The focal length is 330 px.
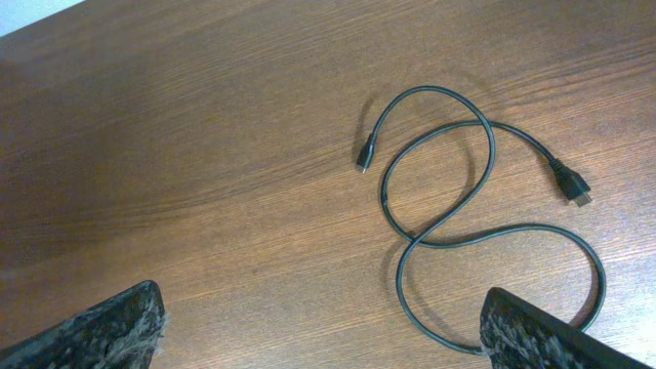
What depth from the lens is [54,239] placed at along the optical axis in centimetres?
46.0

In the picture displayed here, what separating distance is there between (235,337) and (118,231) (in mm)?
217

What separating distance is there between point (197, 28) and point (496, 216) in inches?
18.85

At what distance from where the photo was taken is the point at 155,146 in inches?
18.07

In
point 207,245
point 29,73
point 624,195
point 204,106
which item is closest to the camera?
point 624,195

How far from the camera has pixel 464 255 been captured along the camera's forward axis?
34.1 cm

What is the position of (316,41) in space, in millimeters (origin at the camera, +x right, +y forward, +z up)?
(-17, 440, 190)

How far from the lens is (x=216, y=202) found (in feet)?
1.37

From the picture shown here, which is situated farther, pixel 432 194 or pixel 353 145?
pixel 353 145

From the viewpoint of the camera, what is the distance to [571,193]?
1.054 ft

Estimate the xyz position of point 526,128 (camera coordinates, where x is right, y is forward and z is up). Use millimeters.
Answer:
(213, 356, 61)

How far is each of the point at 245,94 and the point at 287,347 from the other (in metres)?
0.32

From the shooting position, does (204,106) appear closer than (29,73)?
Yes

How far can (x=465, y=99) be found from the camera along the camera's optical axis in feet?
1.20

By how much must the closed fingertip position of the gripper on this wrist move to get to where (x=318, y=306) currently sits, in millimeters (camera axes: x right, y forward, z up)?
(-10, 266, -99)

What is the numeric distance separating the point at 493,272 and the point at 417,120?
182 millimetres

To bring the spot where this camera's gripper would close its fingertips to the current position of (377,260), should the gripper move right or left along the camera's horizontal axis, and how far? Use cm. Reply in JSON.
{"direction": "right", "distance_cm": 5.4}

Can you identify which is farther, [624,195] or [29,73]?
[29,73]

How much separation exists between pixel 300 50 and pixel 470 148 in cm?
25.0

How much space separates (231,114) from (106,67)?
24.7 centimetres

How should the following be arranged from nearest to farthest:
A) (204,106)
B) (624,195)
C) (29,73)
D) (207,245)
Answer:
(624,195), (207,245), (204,106), (29,73)

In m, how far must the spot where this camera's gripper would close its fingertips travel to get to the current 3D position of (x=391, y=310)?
0.28

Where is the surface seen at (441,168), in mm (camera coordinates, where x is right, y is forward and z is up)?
(124, 366, 18)

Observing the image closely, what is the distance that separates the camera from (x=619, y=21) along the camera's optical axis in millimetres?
360

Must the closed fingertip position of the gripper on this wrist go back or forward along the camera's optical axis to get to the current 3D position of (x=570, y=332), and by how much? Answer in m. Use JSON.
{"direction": "back", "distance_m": 0.027}

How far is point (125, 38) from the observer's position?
520mm

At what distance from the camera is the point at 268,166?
413 mm
